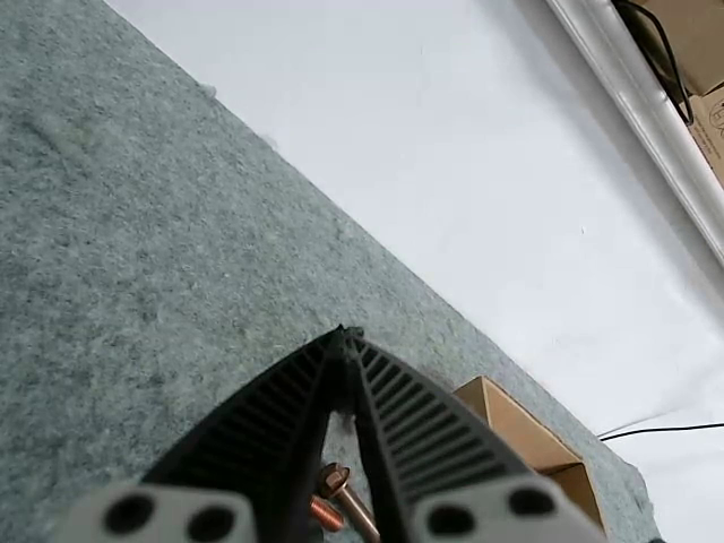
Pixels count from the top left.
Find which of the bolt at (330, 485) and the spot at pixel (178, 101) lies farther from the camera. spot at pixel (178, 101)
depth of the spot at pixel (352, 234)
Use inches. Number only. 18.3
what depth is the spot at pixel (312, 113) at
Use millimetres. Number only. 425
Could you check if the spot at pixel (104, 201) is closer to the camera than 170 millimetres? No.
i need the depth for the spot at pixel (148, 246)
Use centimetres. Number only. 27.1
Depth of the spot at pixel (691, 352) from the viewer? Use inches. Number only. 23.3
